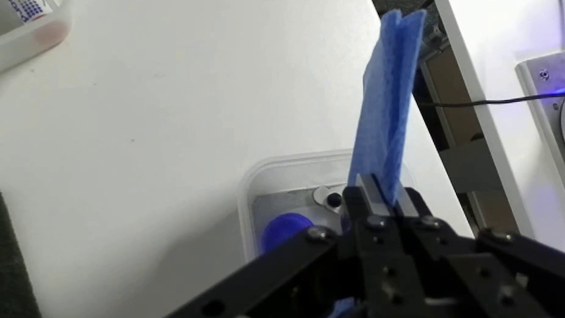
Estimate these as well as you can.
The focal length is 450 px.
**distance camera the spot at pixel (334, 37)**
0.351 metres

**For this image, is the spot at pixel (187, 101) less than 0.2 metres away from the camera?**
No

